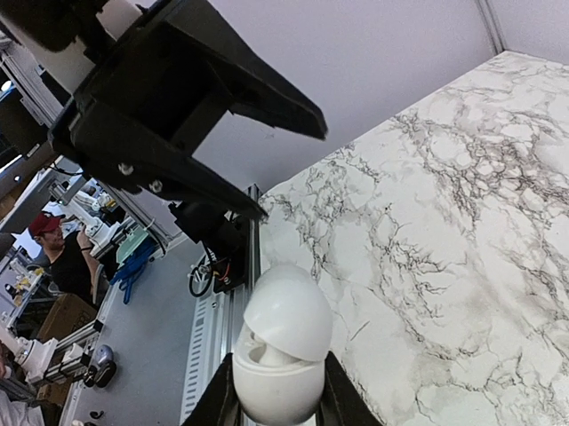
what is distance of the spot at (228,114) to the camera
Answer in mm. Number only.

652

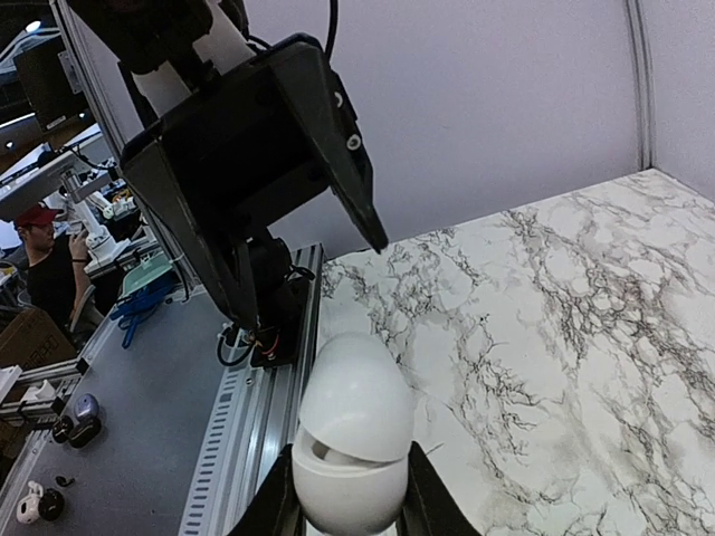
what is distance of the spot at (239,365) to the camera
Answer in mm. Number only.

523

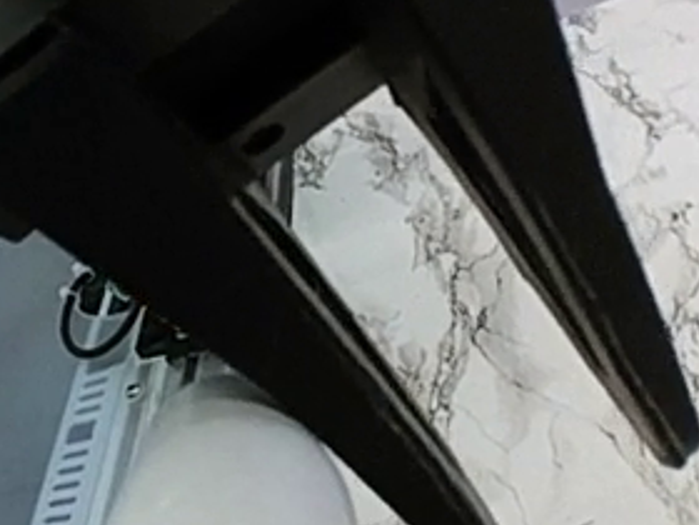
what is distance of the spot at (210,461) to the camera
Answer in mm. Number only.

76

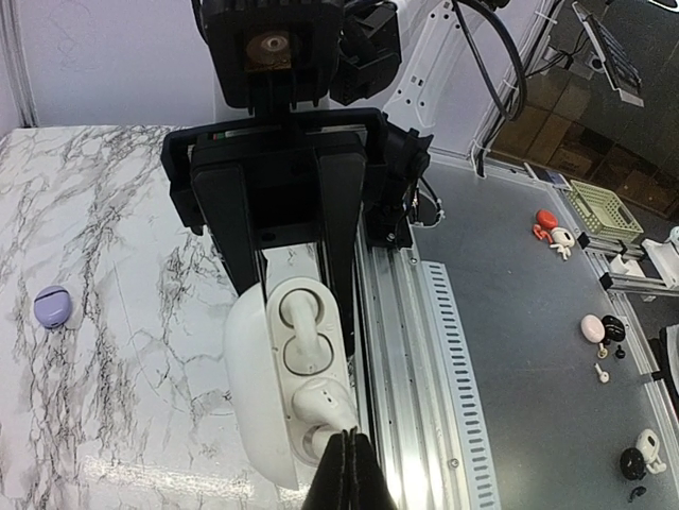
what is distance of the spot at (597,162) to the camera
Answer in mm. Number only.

2656

